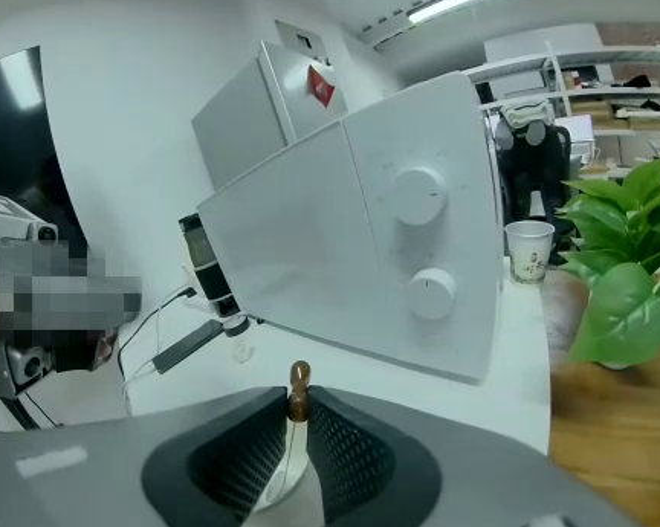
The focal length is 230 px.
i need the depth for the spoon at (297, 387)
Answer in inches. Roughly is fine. Roughly 4 in.
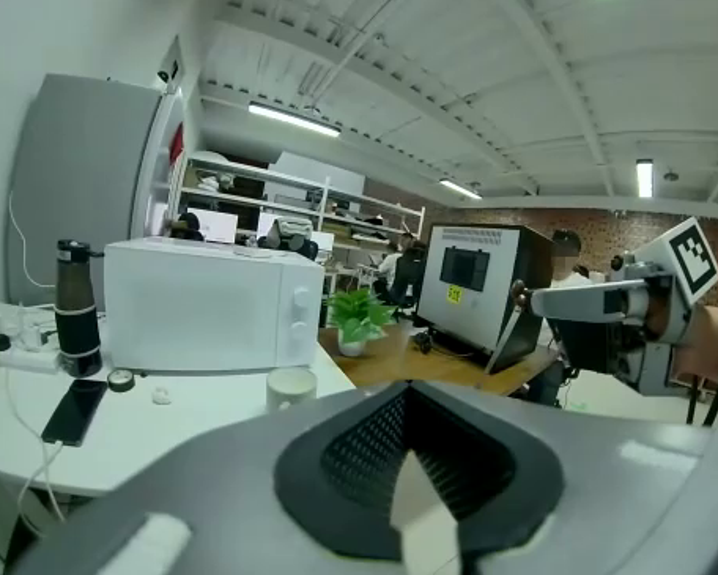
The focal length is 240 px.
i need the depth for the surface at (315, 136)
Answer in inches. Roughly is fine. Roughly 142 in.
